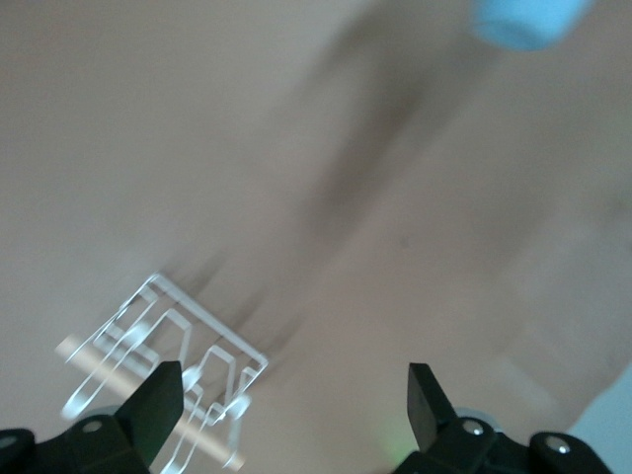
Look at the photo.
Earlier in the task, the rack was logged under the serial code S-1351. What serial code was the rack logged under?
S-1351
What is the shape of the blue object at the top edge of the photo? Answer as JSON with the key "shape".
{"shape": "cylindrical"}
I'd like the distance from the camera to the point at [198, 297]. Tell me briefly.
Maybe 59.8 cm.
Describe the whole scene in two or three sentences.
A white wire rack with a pale wooden rod along one side rests on a plain beige-grey surface. Part of a blue object shows at the top, and something light blue is at the lower right. Two black gripper fingers reach in from the bottom, and soft shadows fall across the surface.
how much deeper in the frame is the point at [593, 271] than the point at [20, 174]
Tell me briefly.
I'd say 16.4 cm.
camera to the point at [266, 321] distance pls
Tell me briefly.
The depth is 61.9 cm.
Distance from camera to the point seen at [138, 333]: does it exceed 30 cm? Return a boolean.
true
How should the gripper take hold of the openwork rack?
Gently, so the thin wires don't bend.
